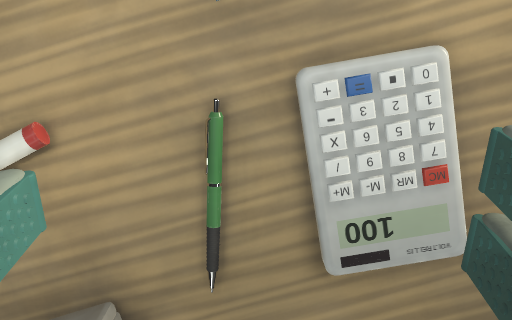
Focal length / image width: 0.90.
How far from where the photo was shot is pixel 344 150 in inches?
12.18

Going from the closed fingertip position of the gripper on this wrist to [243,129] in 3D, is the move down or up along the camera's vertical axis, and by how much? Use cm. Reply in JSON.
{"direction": "up", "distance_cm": 3.2}

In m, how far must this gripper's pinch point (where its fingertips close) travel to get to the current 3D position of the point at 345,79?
0.191

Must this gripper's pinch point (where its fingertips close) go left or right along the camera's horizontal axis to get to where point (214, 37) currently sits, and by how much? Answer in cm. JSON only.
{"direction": "left", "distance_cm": 2.8}

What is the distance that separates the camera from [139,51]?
1.012 ft

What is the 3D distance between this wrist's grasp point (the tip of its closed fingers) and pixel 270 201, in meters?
0.203

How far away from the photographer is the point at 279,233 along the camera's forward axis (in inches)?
13.29

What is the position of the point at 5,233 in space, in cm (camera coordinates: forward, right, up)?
(11.1, -6.0, -1.8)

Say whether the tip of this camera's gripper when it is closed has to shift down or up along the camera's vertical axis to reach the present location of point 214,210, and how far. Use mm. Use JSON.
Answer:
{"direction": "down", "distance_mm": 24}

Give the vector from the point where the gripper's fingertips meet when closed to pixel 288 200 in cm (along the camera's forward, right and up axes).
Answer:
(20.2, 2.3, -1.8)

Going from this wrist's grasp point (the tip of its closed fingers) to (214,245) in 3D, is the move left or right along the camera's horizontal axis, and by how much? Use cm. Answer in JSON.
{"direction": "left", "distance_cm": 3.0}

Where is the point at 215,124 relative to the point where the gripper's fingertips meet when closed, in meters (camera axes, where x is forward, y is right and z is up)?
(0.180, -0.027, 0.035)

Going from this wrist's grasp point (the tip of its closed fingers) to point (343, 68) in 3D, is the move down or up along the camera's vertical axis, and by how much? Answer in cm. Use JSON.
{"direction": "up", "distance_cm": 7.0}

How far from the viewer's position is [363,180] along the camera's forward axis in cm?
31.0

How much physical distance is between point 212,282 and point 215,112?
0.124m

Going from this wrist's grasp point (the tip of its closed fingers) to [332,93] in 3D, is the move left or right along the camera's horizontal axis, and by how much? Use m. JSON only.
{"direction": "right", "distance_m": 0.049}

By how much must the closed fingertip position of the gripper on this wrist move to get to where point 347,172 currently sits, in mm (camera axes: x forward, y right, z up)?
(179, 61, 3)

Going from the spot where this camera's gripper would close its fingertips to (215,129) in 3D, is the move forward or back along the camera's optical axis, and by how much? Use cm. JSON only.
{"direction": "forward", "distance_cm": 18.1}
